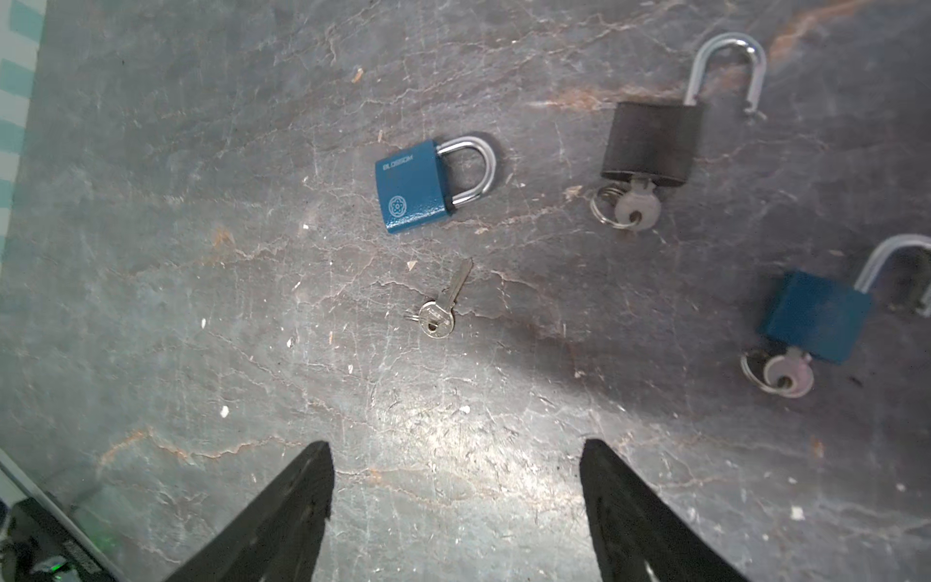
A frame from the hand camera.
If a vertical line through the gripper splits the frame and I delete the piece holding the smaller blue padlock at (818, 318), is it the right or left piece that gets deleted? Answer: right
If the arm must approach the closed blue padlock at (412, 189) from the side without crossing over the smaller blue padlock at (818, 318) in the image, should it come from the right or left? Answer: left
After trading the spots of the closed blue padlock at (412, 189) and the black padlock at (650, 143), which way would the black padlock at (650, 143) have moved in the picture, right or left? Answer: left
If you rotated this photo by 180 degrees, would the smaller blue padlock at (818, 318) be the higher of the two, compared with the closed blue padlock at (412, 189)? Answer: yes
